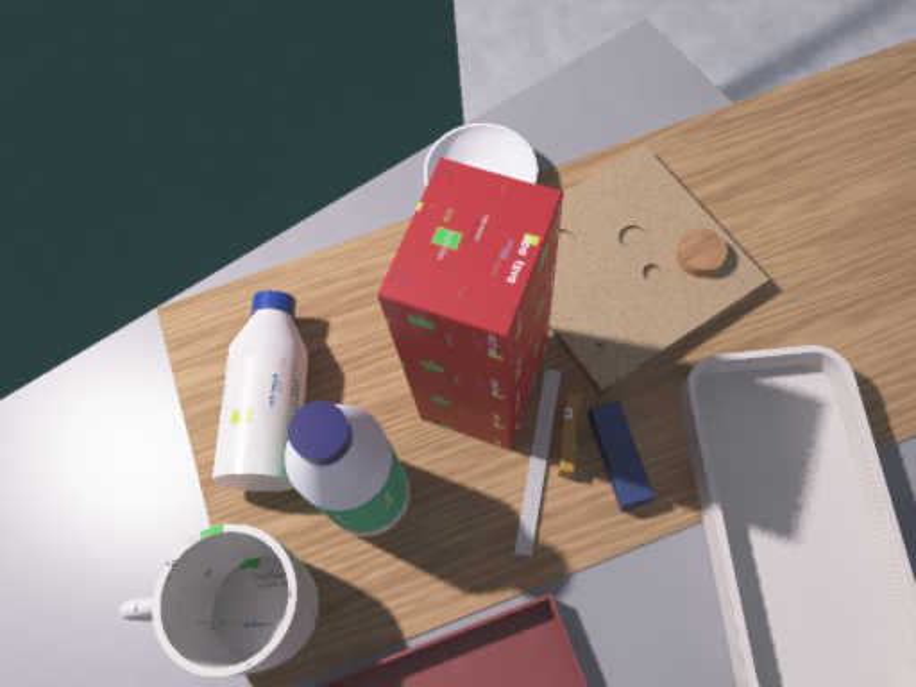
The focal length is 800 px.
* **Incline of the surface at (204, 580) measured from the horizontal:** 85°
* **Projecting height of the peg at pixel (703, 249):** 1.1 centimetres
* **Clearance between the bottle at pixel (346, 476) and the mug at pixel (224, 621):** 2.8 centimetres
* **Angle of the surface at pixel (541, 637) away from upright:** 90°
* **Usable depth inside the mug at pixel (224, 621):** 7.2 centimetres
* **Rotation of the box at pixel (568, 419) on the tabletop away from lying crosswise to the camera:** 83°
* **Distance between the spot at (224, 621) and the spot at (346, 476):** 16.2 centimetres
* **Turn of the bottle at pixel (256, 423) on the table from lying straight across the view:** 89°
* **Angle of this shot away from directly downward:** 23°
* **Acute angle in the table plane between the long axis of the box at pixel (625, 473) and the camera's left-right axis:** 75°
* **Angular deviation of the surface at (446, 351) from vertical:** 0°
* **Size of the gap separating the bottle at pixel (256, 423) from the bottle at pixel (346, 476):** 1.4 centimetres
